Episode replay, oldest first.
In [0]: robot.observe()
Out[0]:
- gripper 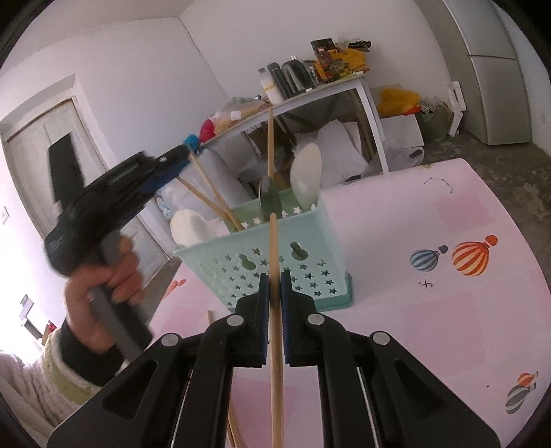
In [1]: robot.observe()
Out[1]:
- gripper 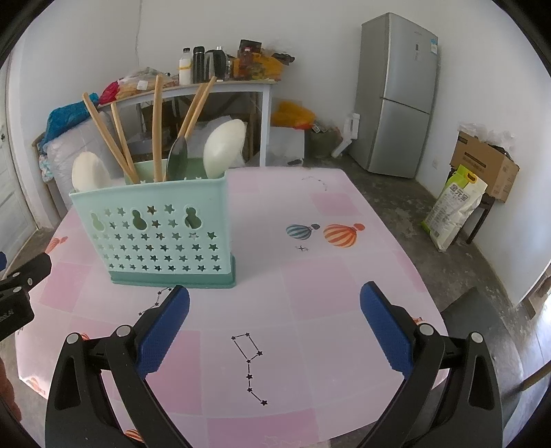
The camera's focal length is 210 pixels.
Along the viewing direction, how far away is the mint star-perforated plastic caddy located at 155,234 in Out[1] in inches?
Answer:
Depth: 7.5 inches.
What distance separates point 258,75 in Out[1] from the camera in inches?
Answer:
Approximately 41.5 inches.
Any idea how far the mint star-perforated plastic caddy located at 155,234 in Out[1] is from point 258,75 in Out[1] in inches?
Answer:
About 50.3 inches apart.
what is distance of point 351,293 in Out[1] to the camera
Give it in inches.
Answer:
9.9 inches.
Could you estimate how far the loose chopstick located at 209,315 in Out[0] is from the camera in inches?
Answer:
13.1 inches or so.
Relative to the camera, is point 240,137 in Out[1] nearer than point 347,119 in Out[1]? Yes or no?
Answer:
yes
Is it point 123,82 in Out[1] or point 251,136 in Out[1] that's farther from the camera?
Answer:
The farther one is point 251,136 in Out[1].
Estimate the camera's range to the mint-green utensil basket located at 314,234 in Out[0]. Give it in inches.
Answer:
Somewhere near 7.0 inches.
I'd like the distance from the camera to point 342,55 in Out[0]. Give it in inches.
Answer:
I'd say 44.2 inches.
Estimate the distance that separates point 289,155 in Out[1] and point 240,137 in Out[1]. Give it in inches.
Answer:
Roughly 65.9 inches in a straight line.
